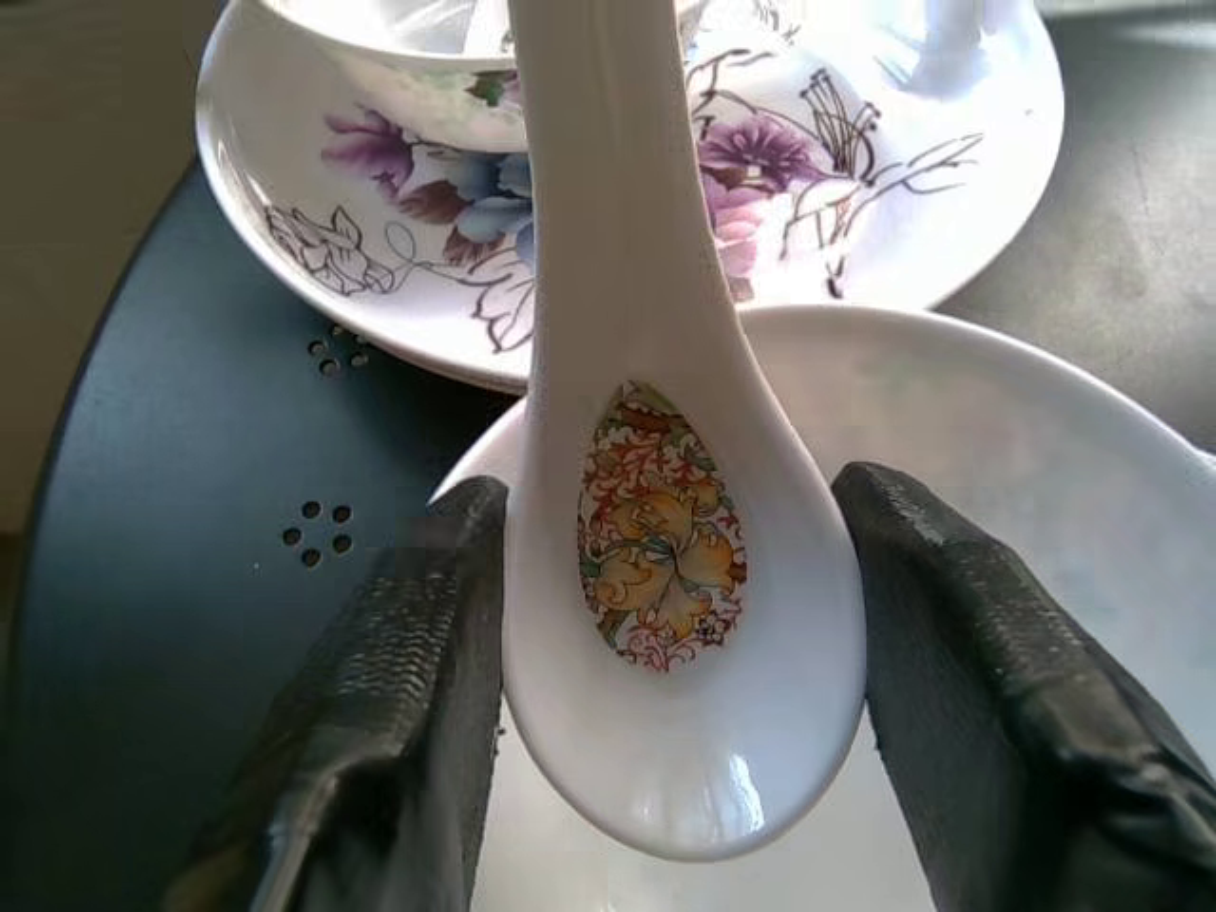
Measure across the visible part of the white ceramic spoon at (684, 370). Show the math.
True span ≈ 9.1 cm
Edge pixels: (684, 99), (684, 857)
Span in pixels = 857 - 99 = 758 px
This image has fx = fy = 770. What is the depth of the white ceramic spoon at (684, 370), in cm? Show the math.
Distance from the camera = focal length × true span / span in pixels = 770 × 9.1 / 758 = 9.2 cm
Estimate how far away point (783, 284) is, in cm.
18.9
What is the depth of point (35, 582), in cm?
15.9
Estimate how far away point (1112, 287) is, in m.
0.198
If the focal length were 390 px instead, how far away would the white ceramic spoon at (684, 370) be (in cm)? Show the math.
Distance from the camera = focal length × true span / span in pixels = 390 × 9.1 / 758 = 4.7 cm
